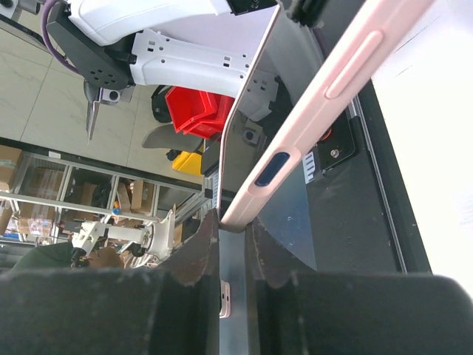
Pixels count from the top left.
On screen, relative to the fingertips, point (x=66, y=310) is lower.
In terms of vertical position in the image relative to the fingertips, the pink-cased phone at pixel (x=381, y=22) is further up.
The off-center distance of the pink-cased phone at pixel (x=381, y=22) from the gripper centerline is 32 mm right.
